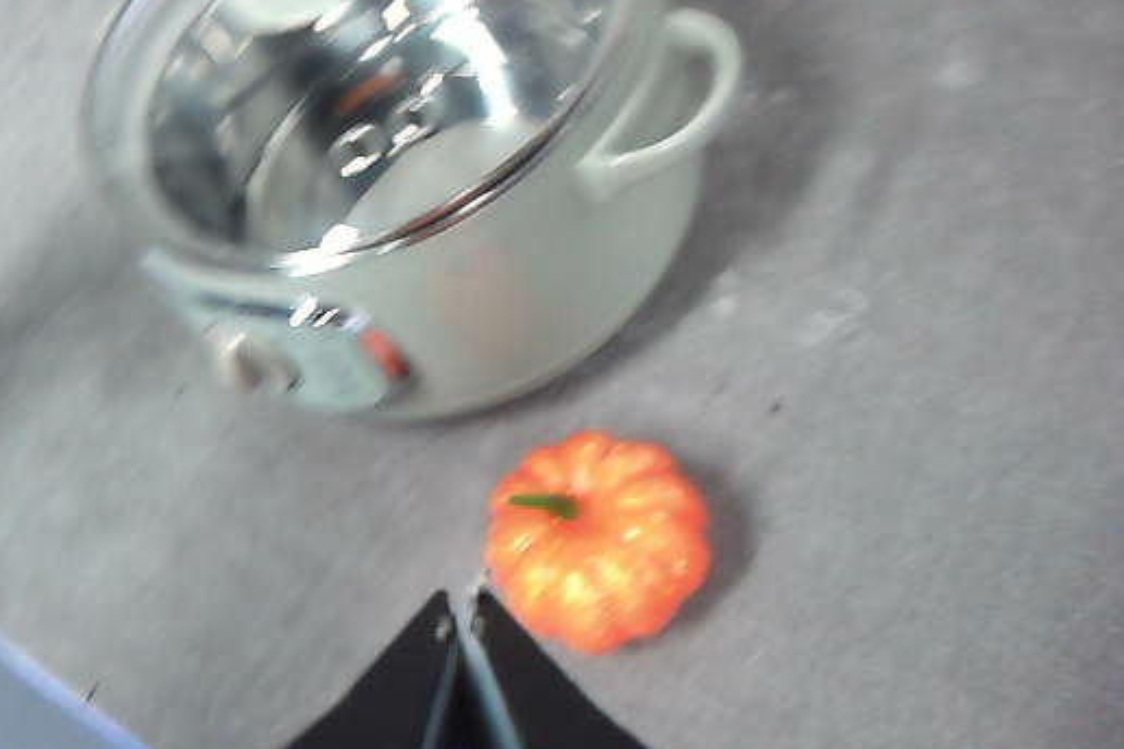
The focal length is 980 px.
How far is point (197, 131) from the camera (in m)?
0.47
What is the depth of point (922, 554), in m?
0.36
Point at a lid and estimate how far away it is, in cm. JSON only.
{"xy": [321, 79], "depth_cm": 50.7}
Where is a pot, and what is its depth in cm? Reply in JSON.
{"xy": [397, 136], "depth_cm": 52.4}
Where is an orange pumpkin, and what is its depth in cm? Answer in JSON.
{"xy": [597, 536], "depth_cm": 35.2}
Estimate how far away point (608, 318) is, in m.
0.41
